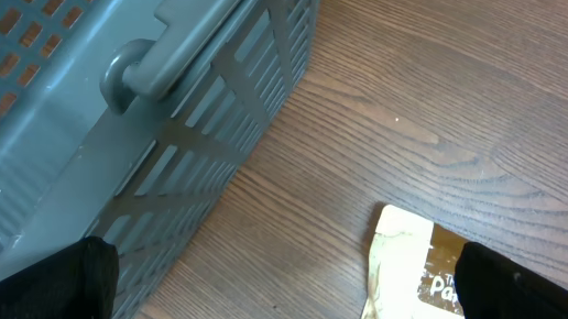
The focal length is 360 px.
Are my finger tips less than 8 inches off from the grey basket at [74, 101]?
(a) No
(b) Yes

a

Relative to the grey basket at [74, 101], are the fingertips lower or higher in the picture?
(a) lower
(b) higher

a

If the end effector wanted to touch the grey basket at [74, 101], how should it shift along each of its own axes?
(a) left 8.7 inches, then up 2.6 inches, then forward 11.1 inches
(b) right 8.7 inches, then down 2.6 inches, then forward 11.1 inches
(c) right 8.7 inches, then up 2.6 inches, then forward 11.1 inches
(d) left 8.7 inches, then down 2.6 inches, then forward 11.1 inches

d

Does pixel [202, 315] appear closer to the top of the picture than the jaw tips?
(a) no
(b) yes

a

